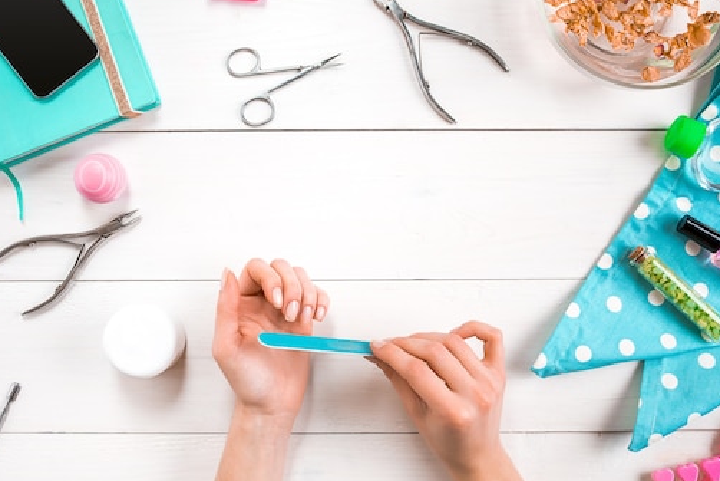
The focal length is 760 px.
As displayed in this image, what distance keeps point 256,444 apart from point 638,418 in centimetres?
45

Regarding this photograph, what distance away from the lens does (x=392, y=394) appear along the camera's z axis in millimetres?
926

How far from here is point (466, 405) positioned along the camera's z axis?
2.50ft

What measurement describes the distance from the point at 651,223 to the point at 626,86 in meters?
0.17

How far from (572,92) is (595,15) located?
0.31ft

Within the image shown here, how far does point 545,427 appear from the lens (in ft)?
3.04

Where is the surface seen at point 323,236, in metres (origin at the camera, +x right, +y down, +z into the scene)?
(-0.04, -0.01, 0.92)

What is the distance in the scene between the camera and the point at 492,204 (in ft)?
3.03

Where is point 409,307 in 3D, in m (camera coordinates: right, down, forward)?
(0.06, 0.08, 0.92)

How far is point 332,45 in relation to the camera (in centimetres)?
92

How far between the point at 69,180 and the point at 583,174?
24.9 inches

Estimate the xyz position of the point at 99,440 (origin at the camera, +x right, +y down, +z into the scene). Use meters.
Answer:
(-0.32, 0.25, 0.93)

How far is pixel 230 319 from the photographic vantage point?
819 mm

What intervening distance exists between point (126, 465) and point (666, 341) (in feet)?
2.20

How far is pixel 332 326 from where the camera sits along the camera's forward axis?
0.93m

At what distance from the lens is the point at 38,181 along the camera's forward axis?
3.07 feet

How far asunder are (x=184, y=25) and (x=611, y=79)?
1.70 feet

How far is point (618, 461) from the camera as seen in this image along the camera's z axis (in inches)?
36.4
